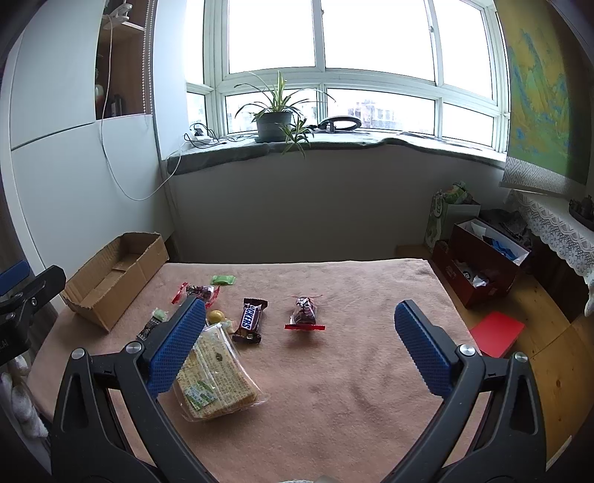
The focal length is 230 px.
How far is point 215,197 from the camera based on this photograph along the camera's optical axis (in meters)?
0.843

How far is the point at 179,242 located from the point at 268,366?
2.816ft

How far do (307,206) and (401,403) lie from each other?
736mm

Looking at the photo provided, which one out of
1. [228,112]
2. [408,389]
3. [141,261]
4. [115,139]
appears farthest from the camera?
[228,112]

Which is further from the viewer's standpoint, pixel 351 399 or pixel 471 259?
pixel 471 259

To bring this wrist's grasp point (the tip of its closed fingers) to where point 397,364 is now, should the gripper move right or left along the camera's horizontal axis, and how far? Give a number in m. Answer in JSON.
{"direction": "right", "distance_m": 0.128}

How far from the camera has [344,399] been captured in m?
0.211

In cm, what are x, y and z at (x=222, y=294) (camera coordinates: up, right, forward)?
(-10.7, -13.6, 38.8)

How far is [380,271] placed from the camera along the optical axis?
421 millimetres

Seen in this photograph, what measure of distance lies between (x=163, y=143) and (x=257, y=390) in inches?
36.93

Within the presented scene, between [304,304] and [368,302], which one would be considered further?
[368,302]

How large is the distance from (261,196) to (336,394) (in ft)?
2.383

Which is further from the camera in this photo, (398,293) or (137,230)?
(137,230)

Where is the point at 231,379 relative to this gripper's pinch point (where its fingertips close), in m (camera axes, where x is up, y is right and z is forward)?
(-0.123, -0.075, 0.081)

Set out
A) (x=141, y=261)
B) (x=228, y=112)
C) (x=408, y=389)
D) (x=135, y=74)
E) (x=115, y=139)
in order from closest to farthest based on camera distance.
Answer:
(x=408, y=389)
(x=141, y=261)
(x=115, y=139)
(x=135, y=74)
(x=228, y=112)

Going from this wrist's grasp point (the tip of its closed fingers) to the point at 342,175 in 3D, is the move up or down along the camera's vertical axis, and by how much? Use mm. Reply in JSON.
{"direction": "up", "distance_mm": 251}

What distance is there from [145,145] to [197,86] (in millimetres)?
619

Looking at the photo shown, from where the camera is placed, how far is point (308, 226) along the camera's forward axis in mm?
899

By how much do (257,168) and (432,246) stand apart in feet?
2.537

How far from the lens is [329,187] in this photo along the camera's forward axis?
2.702ft

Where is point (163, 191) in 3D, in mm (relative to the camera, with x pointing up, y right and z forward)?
(178, -557, 822)

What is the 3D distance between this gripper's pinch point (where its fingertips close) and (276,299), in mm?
260

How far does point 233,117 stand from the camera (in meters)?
1.406

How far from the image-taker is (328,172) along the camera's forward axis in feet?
2.610

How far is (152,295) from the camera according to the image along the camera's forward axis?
1.229 feet

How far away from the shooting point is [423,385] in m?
0.207

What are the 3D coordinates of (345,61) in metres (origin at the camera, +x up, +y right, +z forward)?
(1.173, 0.323, 1.207)
